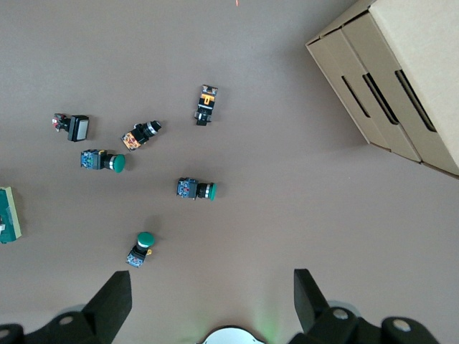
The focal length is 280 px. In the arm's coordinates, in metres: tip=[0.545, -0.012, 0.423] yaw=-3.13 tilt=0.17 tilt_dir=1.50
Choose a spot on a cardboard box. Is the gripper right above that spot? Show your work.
Cardboard box: pixel (388, 59)
Where the gripper would land: (226, 144)
Error right in the picture ≈ 0.188 m
Error up in the picture ≈ 0.138 m
Picture right, in the arm's axes = (cos(yaw), sin(yaw)) = (cos(-3.13), sin(-3.13)) = (-1.000, -0.012)
Picture up, in the arm's axes = (-sin(yaw), cos(yaw)) = (0.012, -1.000)
Move = error right * picture right + error up * picture up = 0.188 * (-1.000, -0.012) + 0.138 * (0.012, -1.000) = (-0.186, -0.140) m
Goal = tip + move = (0.545, -0.012) + (-0.186, -0.140) = (0.359, -0.152) m
Distance to move = sqrt((-0.186)^2 + (-0.140)^2) = 0.233 m
Lined up (within 0.02 m)? 0.233 >= 0.02, so no
